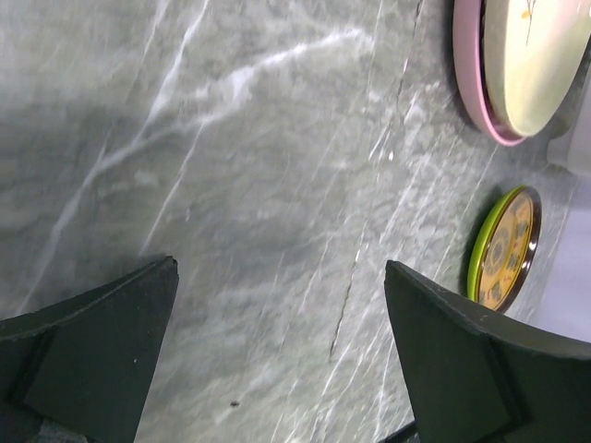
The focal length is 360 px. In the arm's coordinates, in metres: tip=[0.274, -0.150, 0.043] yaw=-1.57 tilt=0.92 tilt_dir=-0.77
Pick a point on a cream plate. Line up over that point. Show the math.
Cream plate: pixel (536, 39)
Where the gripper would land: (235, 246)
Gap right in the picture ~ 0.220 m
Gap up in the picture ~ 0.116 m
Picture right, in the arm's axes = (cos(yaw), sin(yaw)) = (cos(-1.57), sin(-1.57)) = (0.001, -1.000)
Picture up, in the arm's axes = (-sin(yaw), cos(yaw)) = (1.000, 0.001)
Move = gap right * picture right + gap up * picture up = 0.220 * (0.001, -1.000) + 0.116 * (1.000, 0.001) = (0.116, -0.220) m
New position = tip + move = (0.274, -0.150) + (0.116, -0.220) = (0.390, -0.370) m
Distance to move = sqrt(0.116**2 + (-0.220)**2) = 0.249 m
Lined up already (within 0.02 m)? 0.249 >= 0.02, so no
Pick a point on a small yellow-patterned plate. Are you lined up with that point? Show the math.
Small yellow-patterned plate: pixel (505, 246)
Where the gripper would land: (235, 246)
Gap right in the picture ~ 0.349 m
Gap up in the picture ~ -0.075 m
Picture right, in the arm's axes = (cos(yaw), sin(yaw)) = (cos(-1.57), sin(-1.57)) = (0.001, -1.000)
Picture up, in the arm's axes = (-sin(yaw), cos(yaw)) = (1.000, 0.001)
Move = gap right * picture right + gap up * picture up = 0.349 * (0.001, -1.000) + (-0.075) * (1.000, 0.001) = (-0.075, -0.349) m
New position = tip + move = (0.274, -0.150) + (-0.075, -0.349) = (0.199, -0.499) m
Distance to move = sqrt((-0.075)**2 + (-0.349)**2) = 0.357 m
Lined up (within 0.02 m)? 0.357 >= 0.02, so no
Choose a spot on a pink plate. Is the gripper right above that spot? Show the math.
Pink plate: pixel (464, 62)
Where the gripper would land: (235, 246)
Gap right in the picture ~ 0.159 m
Gap up in the picture ~ 0.096 m
Picture right, in the arm's axes = (cos(yaw), sin(yaw)) = (cos(-1.57), sin(-1.57)) = (0.001, -1.000)
Picture up, in the arm's axes = (-sin(yaw), cos(yaw)) = (1.000, 0.001)
Move = gap right * picture right + gap up * picture up = 0.159 * (0.001, -1.000) + 0.096 * (1.000, 0.001) = (0.096, -0.159) m
New position = tip + move = (0.274, -0.150) + (0.096, -0.159) = (0.370, -0.309) m
Distance to move = sqrt(0.096**2 + (-0.159)**2) = 0.186 m
Lined up (within 0.02 m)? 0.186 >= 0.02, so no
